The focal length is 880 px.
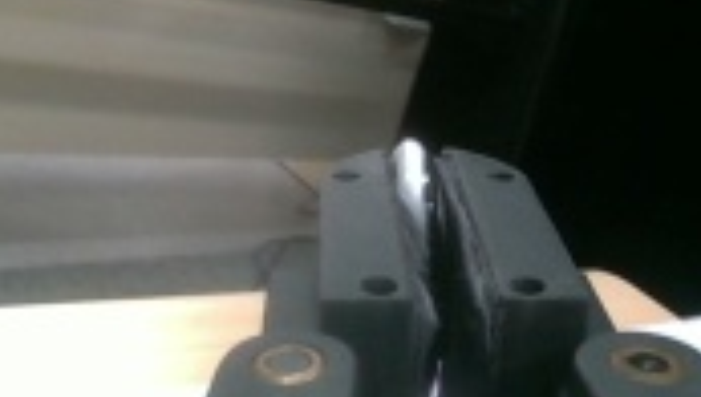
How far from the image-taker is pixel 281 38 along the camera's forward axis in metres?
1.62

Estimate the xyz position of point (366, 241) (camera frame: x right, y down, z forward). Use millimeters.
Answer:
(2, 4, 89)

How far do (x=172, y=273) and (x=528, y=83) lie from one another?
0.75 meters

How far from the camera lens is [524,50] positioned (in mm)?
1468

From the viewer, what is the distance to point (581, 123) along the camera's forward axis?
1575 mm

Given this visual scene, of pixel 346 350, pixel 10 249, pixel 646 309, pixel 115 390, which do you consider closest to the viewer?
pixel 346 350

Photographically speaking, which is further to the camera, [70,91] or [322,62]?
[322,62]

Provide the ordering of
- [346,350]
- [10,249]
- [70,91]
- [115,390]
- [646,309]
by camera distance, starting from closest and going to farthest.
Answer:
[346,350], [115,390], [646,309], [70,91], [10,249]

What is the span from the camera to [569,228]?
159.5cm

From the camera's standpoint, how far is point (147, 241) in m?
1.78

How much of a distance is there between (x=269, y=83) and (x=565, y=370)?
1.61m

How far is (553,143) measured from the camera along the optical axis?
1573mm

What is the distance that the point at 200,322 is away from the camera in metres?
0.50

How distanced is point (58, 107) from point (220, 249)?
0.53 metres

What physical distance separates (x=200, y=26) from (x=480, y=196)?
1.47 metres

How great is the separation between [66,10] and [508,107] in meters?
0.74

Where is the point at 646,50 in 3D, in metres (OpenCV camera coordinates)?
(0.495, -0.249, 1.476)

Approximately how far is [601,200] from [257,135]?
2.141 ft

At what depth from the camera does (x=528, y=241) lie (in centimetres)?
8.8

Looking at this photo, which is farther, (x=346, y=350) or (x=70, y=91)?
(x=70, y=91)

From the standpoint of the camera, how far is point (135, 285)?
161.0cm

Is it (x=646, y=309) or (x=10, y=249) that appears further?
(x=10, y=249)

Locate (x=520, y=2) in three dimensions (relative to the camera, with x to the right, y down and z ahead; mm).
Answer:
(276, -320, 1425)
